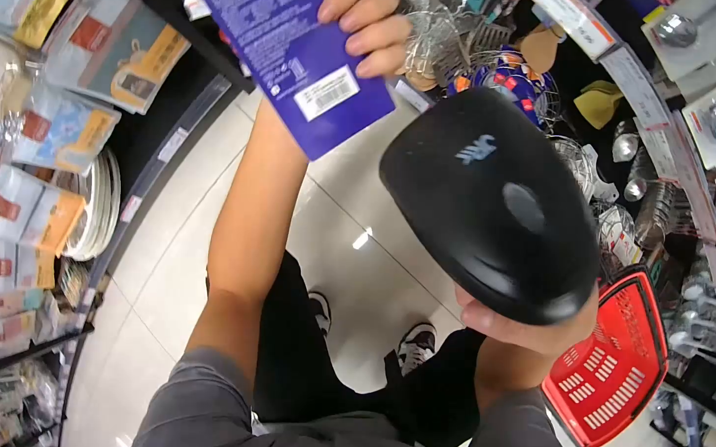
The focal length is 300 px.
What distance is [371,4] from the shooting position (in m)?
0.15

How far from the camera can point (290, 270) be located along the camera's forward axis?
0.48 metres

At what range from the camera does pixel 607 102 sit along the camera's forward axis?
1.498 ft

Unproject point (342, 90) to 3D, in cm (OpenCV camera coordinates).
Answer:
(-1.1, -8.9, 18.9)

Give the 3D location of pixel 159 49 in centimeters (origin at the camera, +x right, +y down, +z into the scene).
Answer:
(-42.0, -36.4, 45.4)

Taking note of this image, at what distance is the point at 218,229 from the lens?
281 millimetres

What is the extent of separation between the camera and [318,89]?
18.2 cm

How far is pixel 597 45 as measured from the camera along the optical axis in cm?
18.9

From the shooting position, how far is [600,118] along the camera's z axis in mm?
502

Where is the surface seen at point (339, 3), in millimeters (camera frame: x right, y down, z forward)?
(-12, -133, 148)

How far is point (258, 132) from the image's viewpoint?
0.804 feet

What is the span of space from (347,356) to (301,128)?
695 millimetres

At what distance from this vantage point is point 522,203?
3.46 inches
